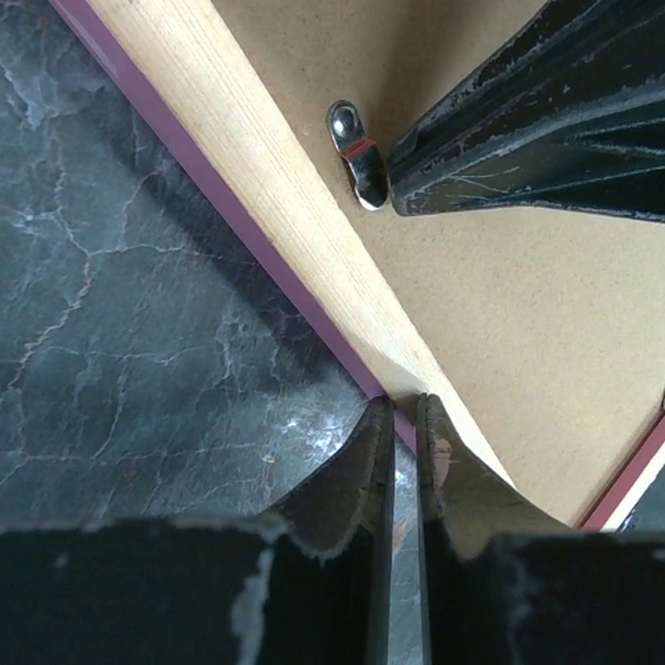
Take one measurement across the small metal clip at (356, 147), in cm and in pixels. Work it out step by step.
True size: about 2.3 cm
Endpoints: (337, 101), (381, 206)
Size in the image = sqrt((381 - 337)^2 + (206 - 101)^2) = 114 px
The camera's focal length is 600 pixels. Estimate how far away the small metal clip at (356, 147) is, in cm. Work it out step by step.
Distance from the camera = focal length * true size / size in the image = 600 * 2.3 / 114 = 12.1 cm
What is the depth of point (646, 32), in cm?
8.4
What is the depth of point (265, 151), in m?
0.101
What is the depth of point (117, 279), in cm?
11.1
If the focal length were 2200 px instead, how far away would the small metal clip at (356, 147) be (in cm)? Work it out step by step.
Distance from the camera = focal length * true size / size in the image = 2200 * 2.3 / 114 = 44.4 cm
